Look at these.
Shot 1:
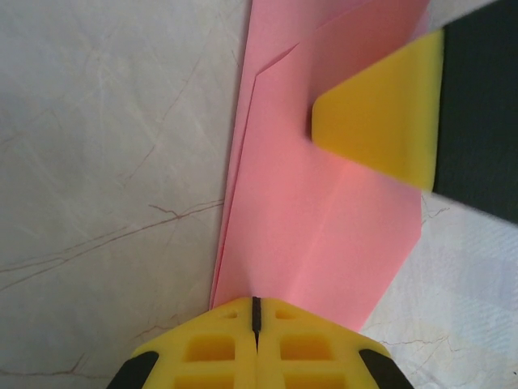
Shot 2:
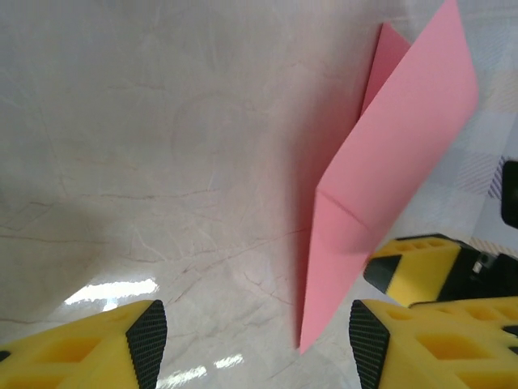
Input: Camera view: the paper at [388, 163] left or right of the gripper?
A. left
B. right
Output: B. right
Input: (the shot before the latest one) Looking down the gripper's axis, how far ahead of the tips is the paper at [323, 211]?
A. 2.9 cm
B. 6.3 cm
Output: A. 2.9 cm
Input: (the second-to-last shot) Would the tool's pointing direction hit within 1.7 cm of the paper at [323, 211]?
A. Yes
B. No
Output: B. No
